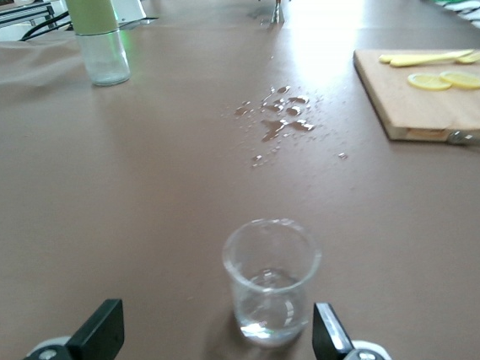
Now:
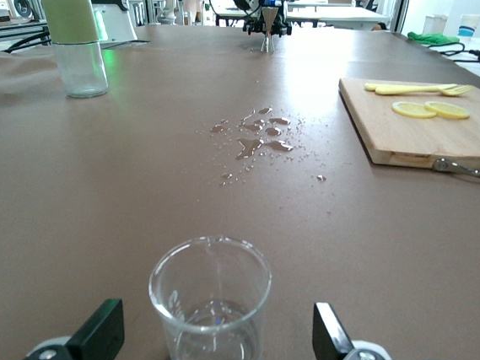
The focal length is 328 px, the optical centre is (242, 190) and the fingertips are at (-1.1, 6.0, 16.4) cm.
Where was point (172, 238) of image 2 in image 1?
[214, 220]
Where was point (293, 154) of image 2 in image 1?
[314, 134]
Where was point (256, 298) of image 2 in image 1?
[302, 268]
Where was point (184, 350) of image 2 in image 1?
[247, 306]
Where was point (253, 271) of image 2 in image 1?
[300, 247]
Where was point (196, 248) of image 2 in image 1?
[253, 229]
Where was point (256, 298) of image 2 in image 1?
[303, 268]
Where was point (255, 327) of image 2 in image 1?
[304, 289]
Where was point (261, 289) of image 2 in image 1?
[307, 261]
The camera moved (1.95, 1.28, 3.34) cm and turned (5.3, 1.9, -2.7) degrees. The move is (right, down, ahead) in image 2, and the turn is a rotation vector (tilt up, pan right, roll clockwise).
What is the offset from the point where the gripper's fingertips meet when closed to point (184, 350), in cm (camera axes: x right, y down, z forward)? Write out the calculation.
In image 1: (247, 306)
Lens distortion: small
Corrected for the turn = (247, 306) rotated by (-5.3, -1.9, 2.7) degrees = (230, 341)
Parallax in x = 230 - 184 = 46 px
Pixels from centre = 230 - 242 = -12 px
Depth = (focal length * move right - pixels from centre * move ahead) / parallax = (328 * 1.95 - (-12) * 3.34) / 46 = (639.6 - (-40.08)) / 46 = 679.68 / 46 = 14.8 cm
Right of the camera = (x - centre x) * depth / focal length = (184 - 242) * 14.8 / 328 = -2.6 cm
Down from the camera = (y - centre y) * depth / focal length = (350 - 190) * 14.8 / 328 = 7.2 cm
From the fingertips = (right, down, depth) - fingertips = (-2.6, 7.2, 14.8) - (-1.1, 6.0, 16.4) = (-1.5, 1.2, -1.6) cm
If I closed now, would that point be between the fingertips? maybe
